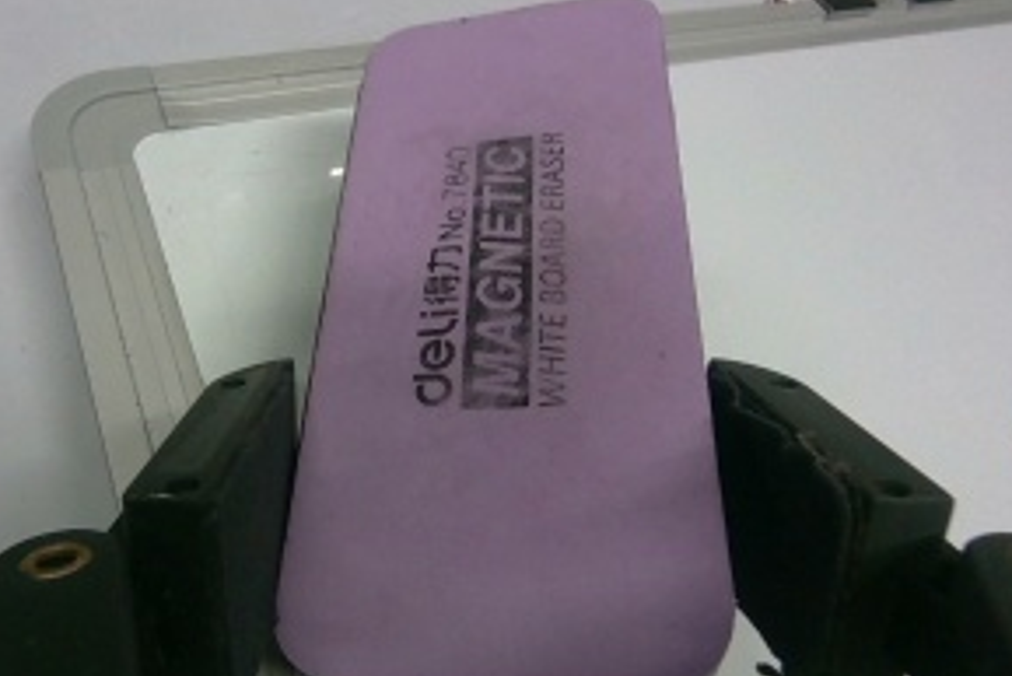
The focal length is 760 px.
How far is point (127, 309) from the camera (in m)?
0.130
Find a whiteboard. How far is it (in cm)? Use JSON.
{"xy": [926, 173], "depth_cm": 19.1}
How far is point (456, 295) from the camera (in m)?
0.093
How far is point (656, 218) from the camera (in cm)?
9.6
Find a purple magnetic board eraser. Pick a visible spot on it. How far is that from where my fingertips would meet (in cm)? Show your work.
Where the fingertips would meet: at (492, 443), depth: about 11.4 cm
Purple magnetic board eraser: at (506, 576), depth: about 8.0 cm
Ahead = object depth - fingertip depth = 8.0 - 11.4 = -3.4 cm
Right of the fingertips: about -0.1 cm
Down from the fingertips: about 1.2 cm
Distance = sqrt(ahead^2 + right^2 + down^2) = sqrt((-3.4)^2 + (-0.1)^2 + 1.2^2) = 3.6 cm
